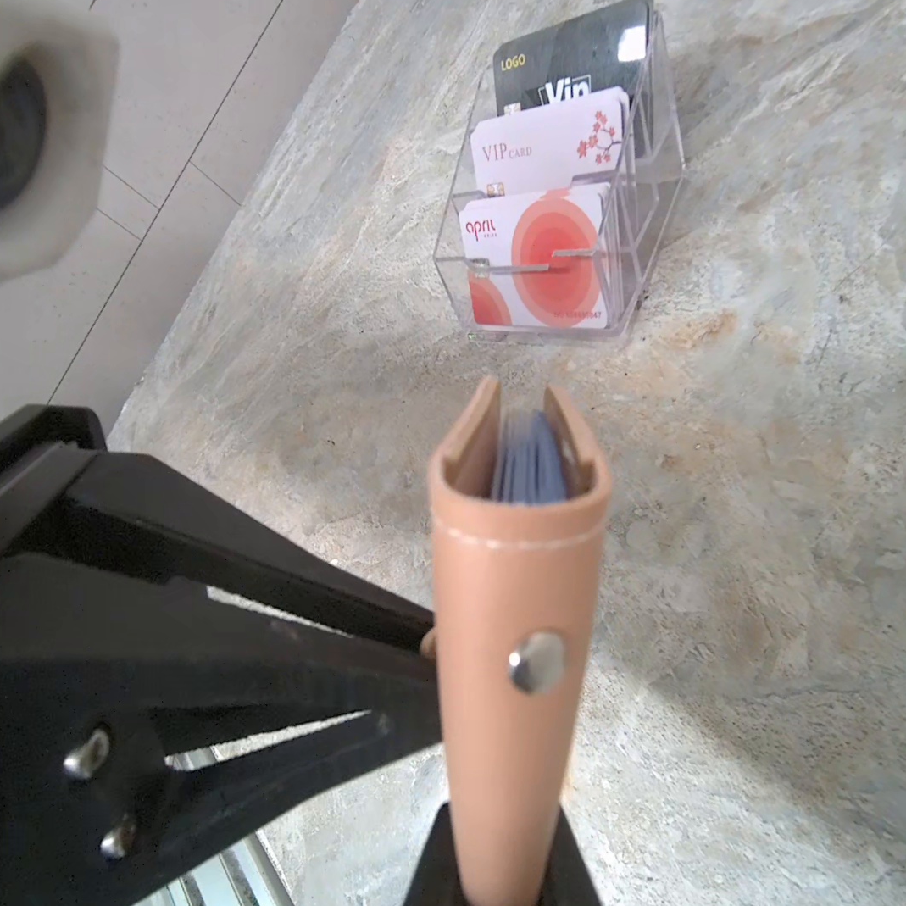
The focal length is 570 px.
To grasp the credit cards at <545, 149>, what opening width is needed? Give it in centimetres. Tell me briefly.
A gripper closing on the credit cards at <545, 149> needs an opening of about 3.9 centimetres.
